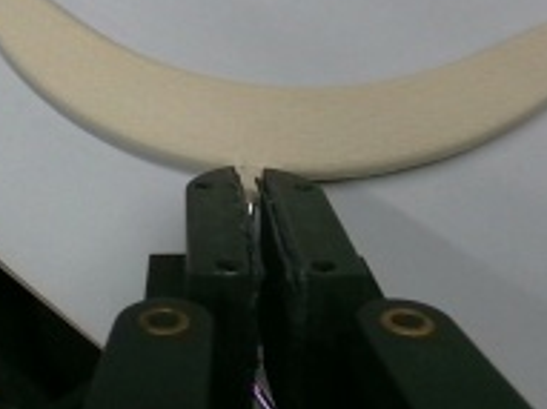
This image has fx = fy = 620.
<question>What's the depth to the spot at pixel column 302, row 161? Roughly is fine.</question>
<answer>It's about 10 cm away.</answer>
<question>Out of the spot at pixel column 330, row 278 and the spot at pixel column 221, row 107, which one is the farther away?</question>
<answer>The spot at pixel column 221, row 107 is further.</answer>
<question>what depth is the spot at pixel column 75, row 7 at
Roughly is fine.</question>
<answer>It's about 13 cm away.</answer>
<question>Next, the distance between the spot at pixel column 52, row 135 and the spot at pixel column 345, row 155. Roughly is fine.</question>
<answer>About 6 cm apart.</answer>
